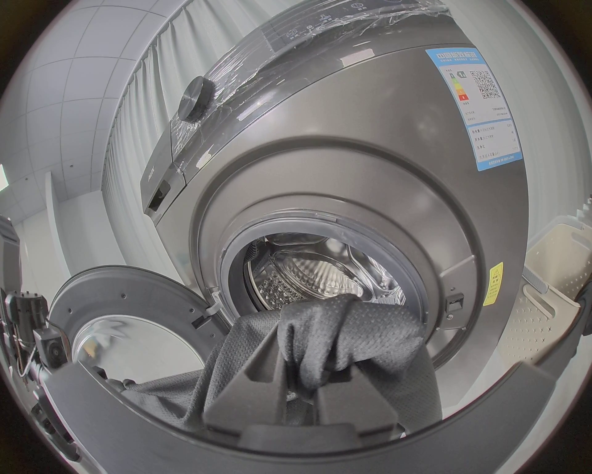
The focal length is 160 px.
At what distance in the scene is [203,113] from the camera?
144 mm

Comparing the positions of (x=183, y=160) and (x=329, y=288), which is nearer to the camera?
(x=183, y=160)

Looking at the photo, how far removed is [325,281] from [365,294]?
14.8cm

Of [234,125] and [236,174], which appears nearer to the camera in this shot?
[234,125]

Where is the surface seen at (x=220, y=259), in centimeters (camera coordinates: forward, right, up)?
(24.2, -12.4, -3.7)

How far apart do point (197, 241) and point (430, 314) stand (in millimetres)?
364

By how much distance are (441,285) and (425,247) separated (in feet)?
0.178

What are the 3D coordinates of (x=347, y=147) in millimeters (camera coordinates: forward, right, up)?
(122, 43, 76)

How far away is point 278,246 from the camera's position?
0.562 meters

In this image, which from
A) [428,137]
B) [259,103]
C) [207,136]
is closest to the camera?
[428,137]

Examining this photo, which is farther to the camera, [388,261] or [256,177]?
[256,177]

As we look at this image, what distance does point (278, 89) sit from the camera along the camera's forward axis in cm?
11.5

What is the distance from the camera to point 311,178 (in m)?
0.149

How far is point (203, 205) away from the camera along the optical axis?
21.4cm

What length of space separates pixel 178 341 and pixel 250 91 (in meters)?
0.406

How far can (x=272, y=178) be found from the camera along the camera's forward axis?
0.539 feet

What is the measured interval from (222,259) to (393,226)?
0.236m

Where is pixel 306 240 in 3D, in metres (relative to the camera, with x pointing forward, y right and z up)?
(0.504, 0.031, -0.013)

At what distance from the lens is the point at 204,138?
16.1 cm

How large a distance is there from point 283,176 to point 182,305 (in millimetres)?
293

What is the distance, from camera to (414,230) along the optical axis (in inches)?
5.11

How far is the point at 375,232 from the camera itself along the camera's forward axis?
145 mm

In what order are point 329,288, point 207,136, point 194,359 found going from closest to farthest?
point 207,136 → point 194,359 → point 329,288
